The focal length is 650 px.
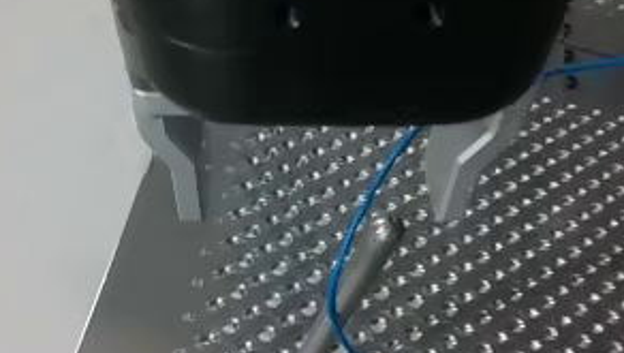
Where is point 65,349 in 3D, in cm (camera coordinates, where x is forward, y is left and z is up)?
(32.1, 12.4, -8.7)

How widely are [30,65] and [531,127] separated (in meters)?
0.353

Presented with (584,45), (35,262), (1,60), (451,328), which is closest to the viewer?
(35,262)

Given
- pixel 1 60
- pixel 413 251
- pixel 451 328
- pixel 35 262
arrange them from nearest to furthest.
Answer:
pixel 35 262
pixel 451 328
pixel 413 251
pixel 1 60

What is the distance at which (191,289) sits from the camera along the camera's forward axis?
1.155 feet

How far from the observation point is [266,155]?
16.36 inches

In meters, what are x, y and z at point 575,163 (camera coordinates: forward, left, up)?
(0.468, -0.184, 0.009)

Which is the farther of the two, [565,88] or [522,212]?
[565,88]

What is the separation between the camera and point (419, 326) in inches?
14.55

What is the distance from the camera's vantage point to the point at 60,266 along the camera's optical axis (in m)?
0.348

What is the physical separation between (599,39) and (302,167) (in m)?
0.301

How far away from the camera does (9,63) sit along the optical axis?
0.428 meters

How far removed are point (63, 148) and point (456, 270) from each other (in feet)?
0.828

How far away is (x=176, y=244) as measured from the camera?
0.366 meters

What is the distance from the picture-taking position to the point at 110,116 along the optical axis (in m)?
0.421

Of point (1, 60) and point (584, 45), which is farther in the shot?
point (584, 45)

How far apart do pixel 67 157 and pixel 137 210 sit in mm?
62

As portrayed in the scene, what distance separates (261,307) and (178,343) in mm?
49

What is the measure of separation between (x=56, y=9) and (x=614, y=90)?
42.8cm

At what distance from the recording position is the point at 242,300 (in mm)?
355

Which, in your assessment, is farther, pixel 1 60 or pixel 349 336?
pixel 1 60

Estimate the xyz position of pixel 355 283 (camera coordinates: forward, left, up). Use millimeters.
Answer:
(240, -16, -39)

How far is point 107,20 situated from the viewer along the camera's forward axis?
474 mm
